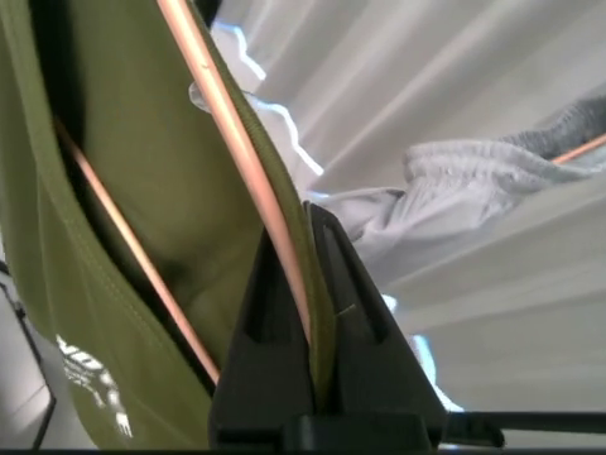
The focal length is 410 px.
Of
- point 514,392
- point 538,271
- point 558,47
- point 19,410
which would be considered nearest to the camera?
point 19,410

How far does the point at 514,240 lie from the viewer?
1.085m

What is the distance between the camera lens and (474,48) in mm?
1013

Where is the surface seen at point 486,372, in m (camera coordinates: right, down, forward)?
(0.550, 0.437, 1.291)

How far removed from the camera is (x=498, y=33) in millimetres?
966

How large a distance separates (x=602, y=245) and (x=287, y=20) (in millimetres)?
1125

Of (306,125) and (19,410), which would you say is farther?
(306,125)

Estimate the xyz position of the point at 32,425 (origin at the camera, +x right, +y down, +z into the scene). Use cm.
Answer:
(-47.3, 34.7, 67.0)

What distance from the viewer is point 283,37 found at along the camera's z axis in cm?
144.0

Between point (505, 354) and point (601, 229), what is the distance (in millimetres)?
463

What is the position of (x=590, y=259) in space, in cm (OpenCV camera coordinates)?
(63.7, 7.2, 97.2)

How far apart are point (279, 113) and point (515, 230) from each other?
3.065 ft

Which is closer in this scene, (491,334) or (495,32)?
(495,32)

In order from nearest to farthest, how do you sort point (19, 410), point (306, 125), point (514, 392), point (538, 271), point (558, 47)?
1. point (19, 410)
2. point (558, 47)
3. point (538, 271)
4. point (514, 392)
5. point (306, 125)

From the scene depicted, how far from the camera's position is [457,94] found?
1.082 metres

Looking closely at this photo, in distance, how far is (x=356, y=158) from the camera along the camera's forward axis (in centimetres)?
139.6

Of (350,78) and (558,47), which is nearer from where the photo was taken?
(558,47)

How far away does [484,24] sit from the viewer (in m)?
0.981

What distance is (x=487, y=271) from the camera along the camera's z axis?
1163mm

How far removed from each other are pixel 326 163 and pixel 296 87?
0.976 feet

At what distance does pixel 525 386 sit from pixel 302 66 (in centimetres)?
120.4

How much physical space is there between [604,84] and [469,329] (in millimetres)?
730

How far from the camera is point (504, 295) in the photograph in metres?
1.147
